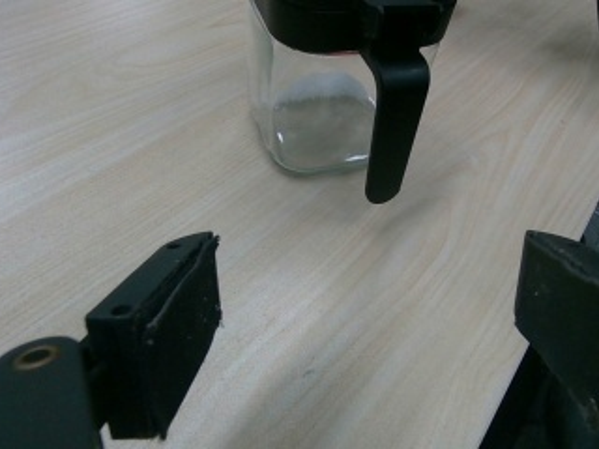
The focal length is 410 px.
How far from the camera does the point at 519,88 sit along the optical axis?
26.3 cm

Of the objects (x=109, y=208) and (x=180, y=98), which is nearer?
(x=109, y=208)

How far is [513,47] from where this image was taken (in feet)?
0.978

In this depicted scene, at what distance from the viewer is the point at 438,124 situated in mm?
233

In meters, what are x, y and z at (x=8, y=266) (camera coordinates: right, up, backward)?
(-0.110, -0.016, -0.164)

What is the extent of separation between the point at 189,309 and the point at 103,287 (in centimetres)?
9.4

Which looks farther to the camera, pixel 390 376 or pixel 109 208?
pixel 109 208

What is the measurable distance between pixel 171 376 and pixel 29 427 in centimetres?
2.5

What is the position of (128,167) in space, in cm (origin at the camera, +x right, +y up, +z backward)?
(-7.9, 2.7, -19.8)

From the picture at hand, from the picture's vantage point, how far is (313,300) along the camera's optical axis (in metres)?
0.161

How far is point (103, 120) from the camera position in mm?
216

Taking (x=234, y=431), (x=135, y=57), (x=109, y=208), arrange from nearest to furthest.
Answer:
1. (x=234, y=431)
2. (x=109, y=208)
3. (x=135, y=57)

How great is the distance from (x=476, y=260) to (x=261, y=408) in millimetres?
110

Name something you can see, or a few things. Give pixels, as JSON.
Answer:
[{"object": "jar", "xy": [319, 103]}]

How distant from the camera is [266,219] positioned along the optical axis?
184mm

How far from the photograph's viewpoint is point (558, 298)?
0.257ft

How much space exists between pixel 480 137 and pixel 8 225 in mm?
235

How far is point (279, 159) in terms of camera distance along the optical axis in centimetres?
20.2
